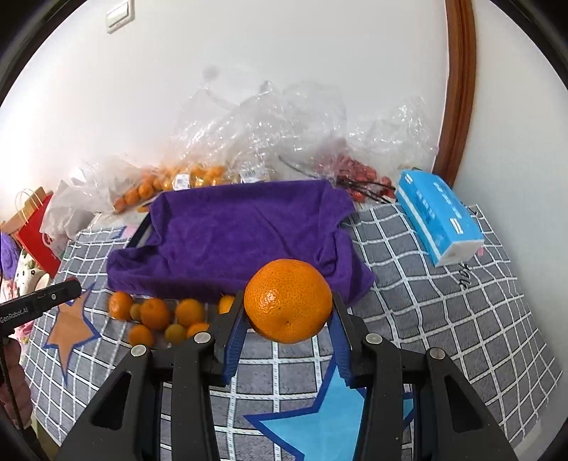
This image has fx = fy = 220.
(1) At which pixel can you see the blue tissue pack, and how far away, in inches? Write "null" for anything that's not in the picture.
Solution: [438, 216], 9 inches
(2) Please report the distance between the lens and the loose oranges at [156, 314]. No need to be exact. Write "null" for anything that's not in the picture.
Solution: 8 inches.
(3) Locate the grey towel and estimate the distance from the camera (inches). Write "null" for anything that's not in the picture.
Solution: null
